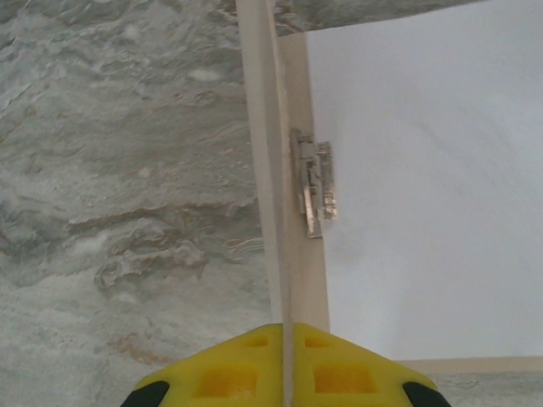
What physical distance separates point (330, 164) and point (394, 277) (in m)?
0.11

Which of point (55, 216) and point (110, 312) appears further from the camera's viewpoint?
point (55, 216)

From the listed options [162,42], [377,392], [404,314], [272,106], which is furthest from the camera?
[162,42]

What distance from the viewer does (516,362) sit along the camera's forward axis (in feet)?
0.80

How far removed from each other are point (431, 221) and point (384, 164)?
0.196 ft

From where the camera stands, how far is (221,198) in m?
0.33

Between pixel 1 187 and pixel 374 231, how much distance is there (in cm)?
37.5

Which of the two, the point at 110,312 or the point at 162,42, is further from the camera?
the point at 162,42

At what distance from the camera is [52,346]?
0.32 metres

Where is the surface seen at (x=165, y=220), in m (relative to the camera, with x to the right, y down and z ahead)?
(-0.095, 0.016, 0.330)

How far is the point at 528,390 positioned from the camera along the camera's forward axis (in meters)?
0.24

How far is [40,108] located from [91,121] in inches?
2.78

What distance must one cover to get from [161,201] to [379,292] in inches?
8.10

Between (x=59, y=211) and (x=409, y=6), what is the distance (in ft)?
1.28

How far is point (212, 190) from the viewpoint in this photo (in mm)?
329

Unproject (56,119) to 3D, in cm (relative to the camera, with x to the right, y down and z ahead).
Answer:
(-22.8, -8.9, 39.1)

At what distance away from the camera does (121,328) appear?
311 millimetres

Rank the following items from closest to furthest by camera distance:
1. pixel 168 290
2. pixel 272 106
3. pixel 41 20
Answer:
pixel 168 290 → pixel 272 106 → pixel 41 20

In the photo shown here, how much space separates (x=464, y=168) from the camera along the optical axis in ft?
0.95

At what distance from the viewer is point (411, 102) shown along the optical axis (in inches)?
12.34

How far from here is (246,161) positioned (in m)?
0.33

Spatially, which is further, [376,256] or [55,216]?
[55,216]

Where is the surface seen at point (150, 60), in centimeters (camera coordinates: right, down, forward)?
(-12.7, -15.0, 38.7)
